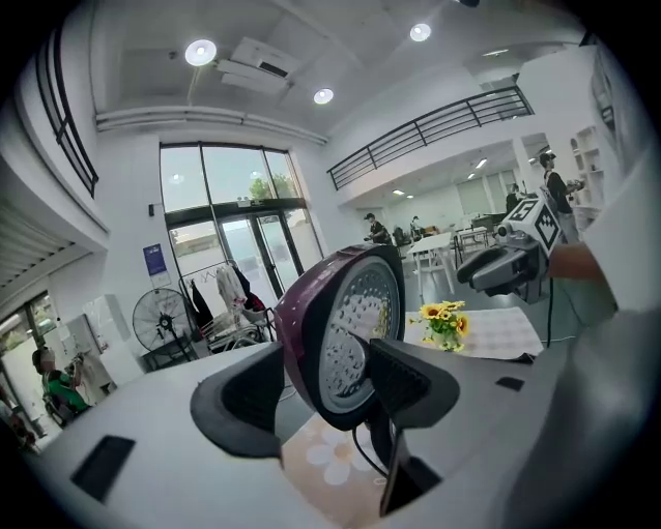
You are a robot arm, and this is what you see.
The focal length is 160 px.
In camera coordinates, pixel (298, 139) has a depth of 429.2 centimeters.
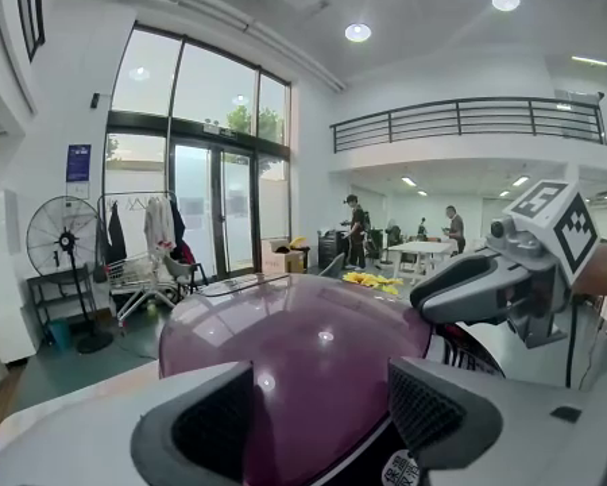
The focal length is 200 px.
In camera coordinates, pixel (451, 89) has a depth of 320.6 centimeters.
